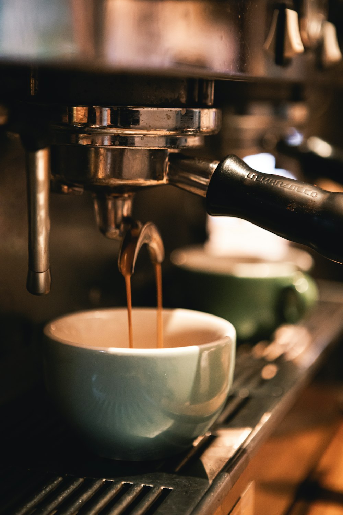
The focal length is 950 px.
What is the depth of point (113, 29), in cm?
34.6
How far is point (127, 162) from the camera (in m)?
0.436
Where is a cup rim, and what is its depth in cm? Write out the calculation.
Pixel: (143, 351)
Edge pixels: (43, 331), (234, 334)
Apparent span = √((234 − 43)² + (334 − 331)²) = 191 px
True span ≈ 9.0 cm
Distance = focal length × true span / apparent span = 950 × 9.0 / 191 = 44.8 cm
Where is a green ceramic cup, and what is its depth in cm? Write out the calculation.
Pixel: (138, 378)
Edge pixels: (46, 378), (231, 379)
Apparent span = √((231 − 46)² + (379 − 378)²) = 185 px
True span ≈ 8.7 cm
Distance = focal length × true span / apparent span = 950 × 8.7 / 185 = 44.7 cm
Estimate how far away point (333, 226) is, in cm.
39.8
